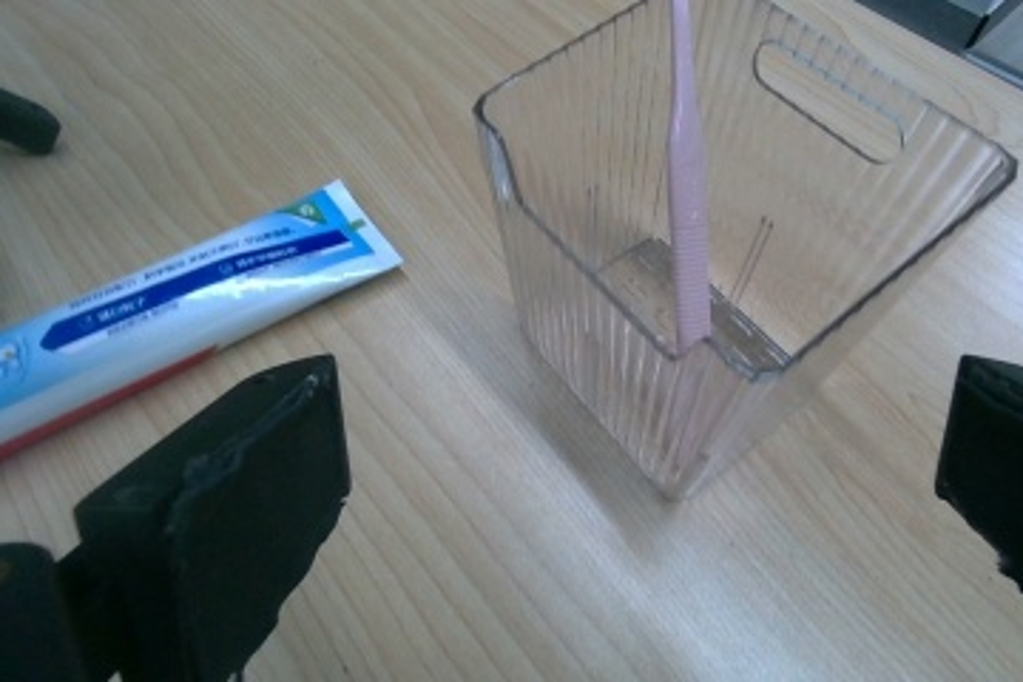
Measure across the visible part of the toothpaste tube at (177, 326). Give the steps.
Real span: about 4.0 cm
Edge pixels: (148, 267), (194, 361)
Apparent span = sqrt((194 - 148)^2 + (361 - 267)^2) = 105 px
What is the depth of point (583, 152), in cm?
21.0
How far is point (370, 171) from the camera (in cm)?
29.9
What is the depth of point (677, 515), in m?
0.216
